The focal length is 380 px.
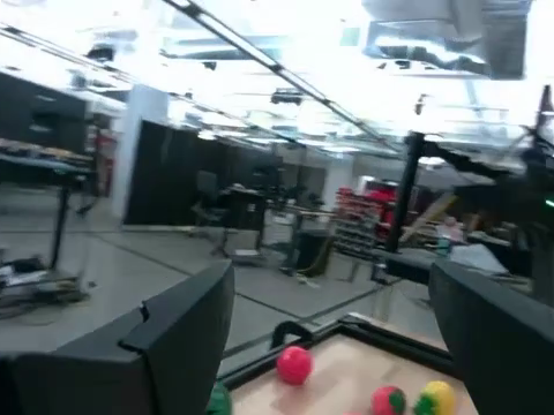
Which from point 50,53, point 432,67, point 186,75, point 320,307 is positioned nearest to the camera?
point 320,307

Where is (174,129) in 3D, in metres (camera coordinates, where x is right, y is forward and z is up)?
(-1.293, 4.861, 0.993)

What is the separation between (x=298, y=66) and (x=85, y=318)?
11.664ft

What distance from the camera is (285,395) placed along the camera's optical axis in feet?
1.83

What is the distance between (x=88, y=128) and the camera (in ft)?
9.44

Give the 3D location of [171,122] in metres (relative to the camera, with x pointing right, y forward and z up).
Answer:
(-1.346, 4.896, 1.089)

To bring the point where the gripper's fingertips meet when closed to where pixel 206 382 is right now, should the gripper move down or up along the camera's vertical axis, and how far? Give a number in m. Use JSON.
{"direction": "down", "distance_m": 0.019}

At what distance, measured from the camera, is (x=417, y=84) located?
14.396 feet

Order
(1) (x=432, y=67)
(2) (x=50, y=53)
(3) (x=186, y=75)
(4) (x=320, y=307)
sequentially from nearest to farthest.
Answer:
(4) (x=320, y=307) < (1) (x=432, y=67) < (2) (x=50, y=53) < (3) (x=186, y=75)

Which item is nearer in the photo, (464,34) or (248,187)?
(464,34)

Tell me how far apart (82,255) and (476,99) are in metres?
4.53

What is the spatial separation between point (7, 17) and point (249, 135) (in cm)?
283.5

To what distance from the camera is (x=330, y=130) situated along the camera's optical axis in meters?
4.96

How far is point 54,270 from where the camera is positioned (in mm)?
3014

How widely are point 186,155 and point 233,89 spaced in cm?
105.9

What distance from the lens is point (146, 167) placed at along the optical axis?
15.669 ft

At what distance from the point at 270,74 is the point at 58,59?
7.933 ft

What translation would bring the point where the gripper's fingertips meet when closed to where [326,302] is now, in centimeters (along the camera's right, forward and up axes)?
(44.7, 336.0, -87.1)

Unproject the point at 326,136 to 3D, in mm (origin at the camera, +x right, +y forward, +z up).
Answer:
(663, 4974, 947)

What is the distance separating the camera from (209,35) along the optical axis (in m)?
4.40

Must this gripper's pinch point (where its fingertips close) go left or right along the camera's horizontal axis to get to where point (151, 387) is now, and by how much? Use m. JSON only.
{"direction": "left", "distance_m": 0.037}

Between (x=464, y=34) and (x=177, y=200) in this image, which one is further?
(x=177, y=200)

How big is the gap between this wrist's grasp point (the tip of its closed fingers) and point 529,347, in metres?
0.05

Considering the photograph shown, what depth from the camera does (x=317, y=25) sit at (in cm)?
384.4

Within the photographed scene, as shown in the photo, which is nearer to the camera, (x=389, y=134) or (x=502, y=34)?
(x=502, y=34)

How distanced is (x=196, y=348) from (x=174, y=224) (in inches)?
203.70

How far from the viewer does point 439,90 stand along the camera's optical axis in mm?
4331
